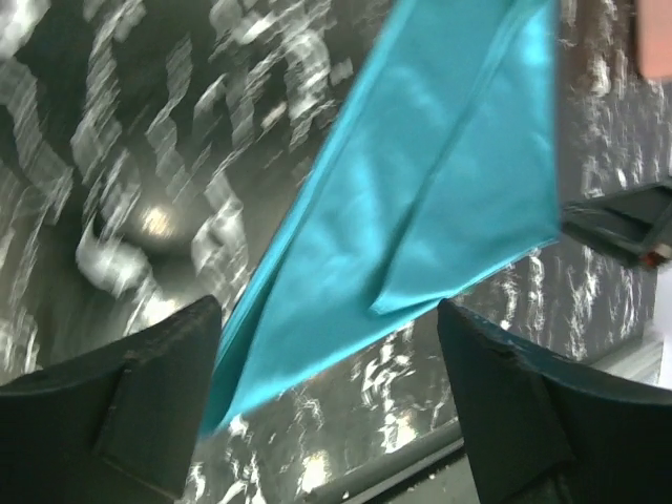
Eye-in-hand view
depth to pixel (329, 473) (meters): 0.299
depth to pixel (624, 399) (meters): 0.061
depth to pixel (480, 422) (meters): 0.108
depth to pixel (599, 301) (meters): 0.545
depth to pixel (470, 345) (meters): 0.116
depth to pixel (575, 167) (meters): 0.467
